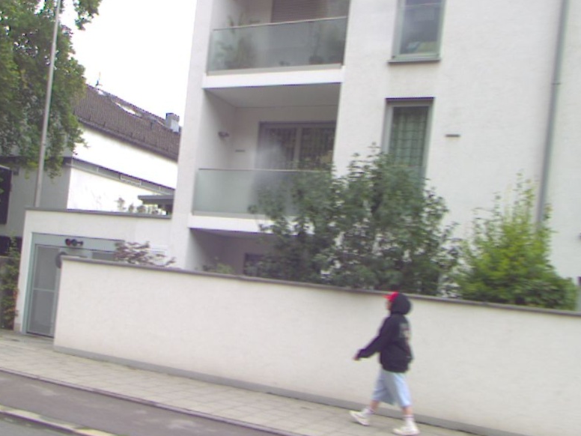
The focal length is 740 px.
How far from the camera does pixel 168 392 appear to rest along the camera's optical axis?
974cm

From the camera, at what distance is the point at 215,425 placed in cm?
818

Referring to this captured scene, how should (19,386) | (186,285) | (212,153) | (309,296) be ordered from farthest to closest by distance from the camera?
(212,153) → (186,285) → (309,296) → (19,386)

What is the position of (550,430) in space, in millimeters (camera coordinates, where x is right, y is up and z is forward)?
(3117, -2473, 9123)

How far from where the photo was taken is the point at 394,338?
348 inches

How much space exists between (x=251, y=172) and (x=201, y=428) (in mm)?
9637

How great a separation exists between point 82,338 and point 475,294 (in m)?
6.44

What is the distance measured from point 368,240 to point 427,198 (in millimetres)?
1253

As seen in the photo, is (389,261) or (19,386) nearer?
(19,386)

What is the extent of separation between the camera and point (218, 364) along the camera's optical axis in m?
11.1

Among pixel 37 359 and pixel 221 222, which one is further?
pixel 221 222

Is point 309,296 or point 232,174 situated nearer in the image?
point 309,296

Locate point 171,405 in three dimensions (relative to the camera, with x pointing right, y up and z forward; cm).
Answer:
(-145, -222, 885)

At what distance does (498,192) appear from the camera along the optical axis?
43.3 feet

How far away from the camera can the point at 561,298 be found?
31.5 feet

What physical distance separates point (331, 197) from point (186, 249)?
544 cm

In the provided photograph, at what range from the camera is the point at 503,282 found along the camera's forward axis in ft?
32.0

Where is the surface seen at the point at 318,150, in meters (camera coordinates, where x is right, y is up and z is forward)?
(0.58, 1.44, 16.90)

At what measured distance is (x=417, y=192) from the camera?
11.3 m

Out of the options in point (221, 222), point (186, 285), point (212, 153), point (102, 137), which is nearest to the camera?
point (186, 285)

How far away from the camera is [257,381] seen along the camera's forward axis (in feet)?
35.3

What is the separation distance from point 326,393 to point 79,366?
386 cm

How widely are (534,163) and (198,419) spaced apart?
7.55 metres
